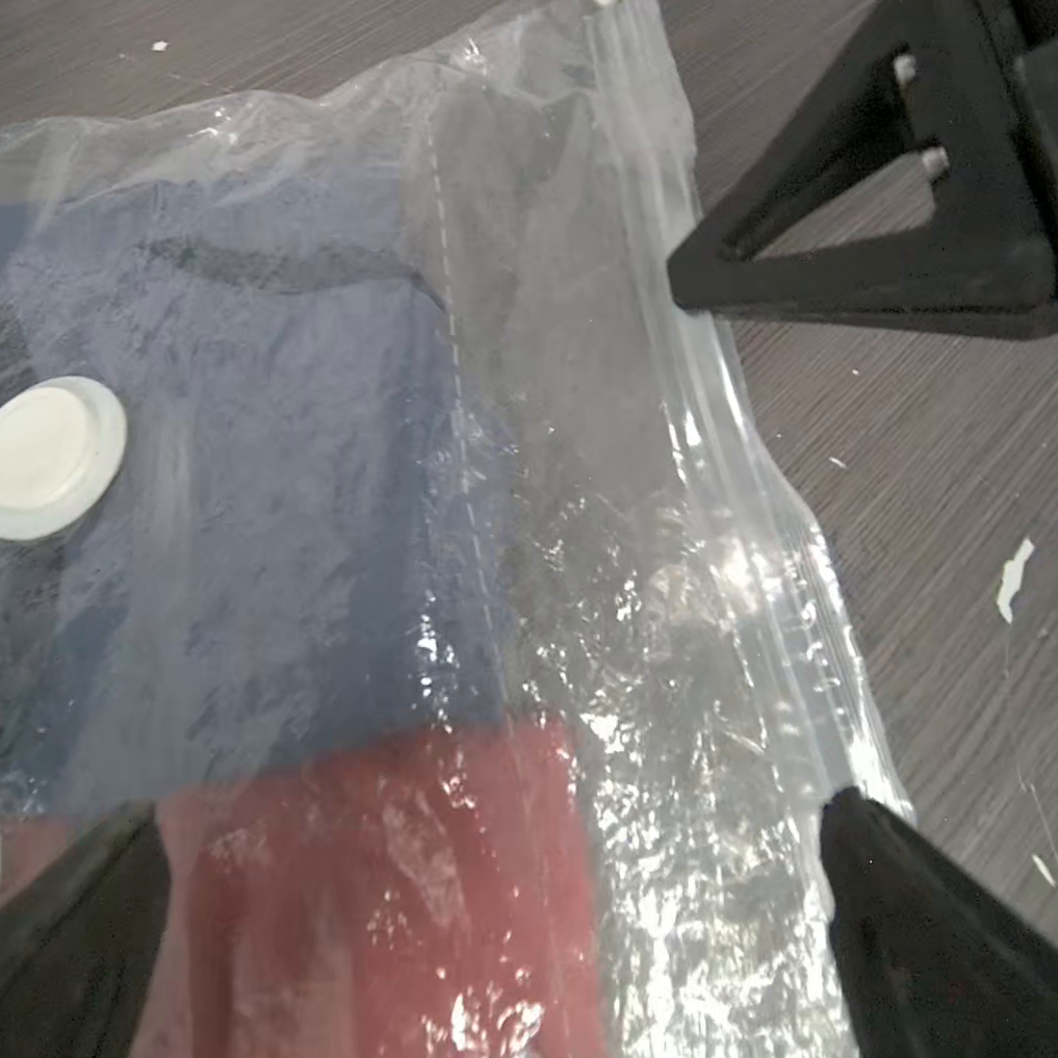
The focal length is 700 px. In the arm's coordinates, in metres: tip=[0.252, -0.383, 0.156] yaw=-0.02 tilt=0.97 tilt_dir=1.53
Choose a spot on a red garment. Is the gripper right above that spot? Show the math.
Red garment: pixel (331, 985)
Going straight down, the gripper lands at: (464, 854)
Offset right in the image: about -0.034 m
Offset up in the image: about -0.028 m
Image right, in the arm's axes = (cos(yaw), sin(yaw)) = (cos(-0.02), sin(-0.02)) = (1.000, -0.020)
Image up, in the arm's axes = (-sin(yaw), cos(yaw)) = (0.020, 1.000)
Move = offset right * image right + offset up * image up = -0.034 * (1.000, -0.020) + (-0.028) * (0.020, 1.000) = (-0.035, -0.027) m
New position = tip + move = (0.252, -0.383) + (-0.035, -0.027) = (0.217, -0.410) m
Distance to move = sqrt((-0.035)^2 + (-0.027)^2) = 0.044 m
Lined up (within 0.02 m)? 0.044 >= 0.02, so no
